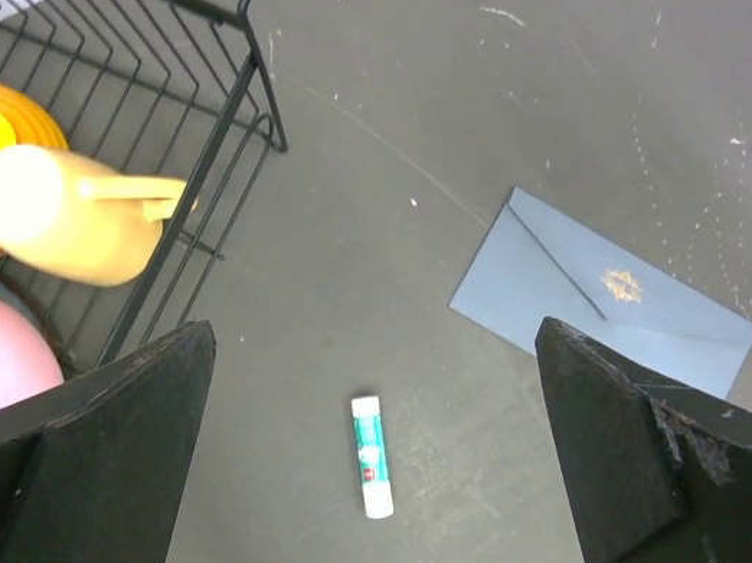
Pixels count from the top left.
**Question:** From the tips of the fingers, how far forward along the approach axis is the white cap at column 376, row 491? Answer in a sentence.
**Answer:** I'd say 51 millimeters.

**Question:** Along the direction of approach, how far does the green-and-white glue stick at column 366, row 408 lie ahead of the tips? Tell me briefly.
**Answer:** 100 millimeters from the fingertips.

**Question:** my fingertips and the envelope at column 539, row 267: how far apart? Tell me briefly.
**Answer:** Around 321 millimeters to the envelope.

